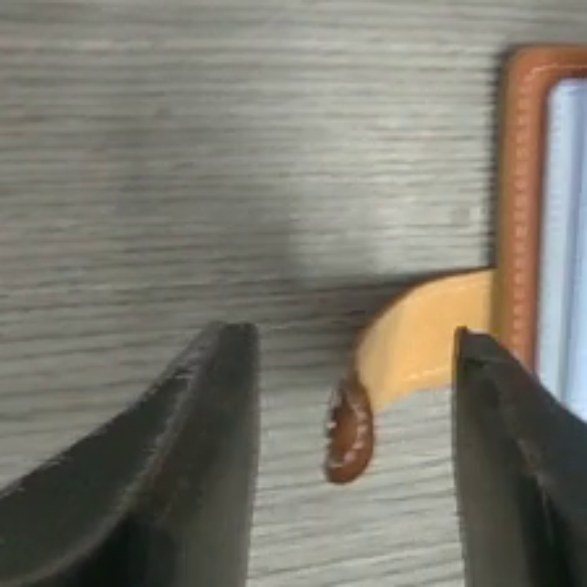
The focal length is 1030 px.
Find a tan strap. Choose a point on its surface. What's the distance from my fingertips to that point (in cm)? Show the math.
Where the fingertips would meet: at (352, 356), depth ~ 14.9 cm
Tan strap: at (405, 353), depth ~ 18.9 cm
Forward = object depth - fingertip depth = 18.9 - 14.9 = 4.0 cm
Right of the fingertips ~ 0.9 cm
Down from the fingertips ~ 0.4 cm
Total distance = sqrt(forward**2 + right**2 + down**2) = sqrt(4.0**2 + 0.9**2 + 0.4**2) = 4.1 cm
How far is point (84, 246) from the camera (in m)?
0.166
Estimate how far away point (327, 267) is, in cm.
18.1
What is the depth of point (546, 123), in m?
0.188
